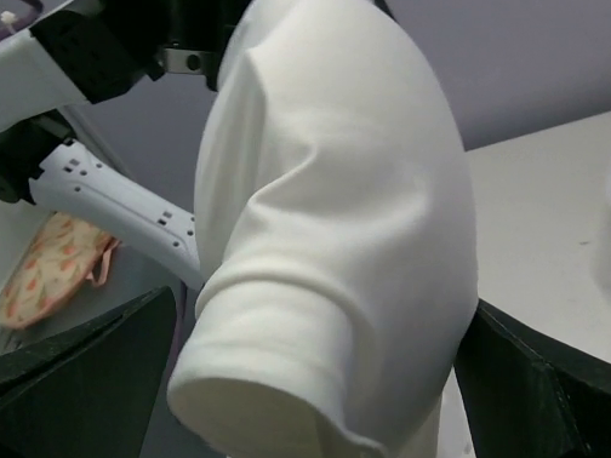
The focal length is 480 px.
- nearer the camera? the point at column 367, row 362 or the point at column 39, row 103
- The point at column 367, row 362.
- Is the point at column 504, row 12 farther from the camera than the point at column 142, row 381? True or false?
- True.
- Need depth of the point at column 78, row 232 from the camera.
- 88.2 centimeters.
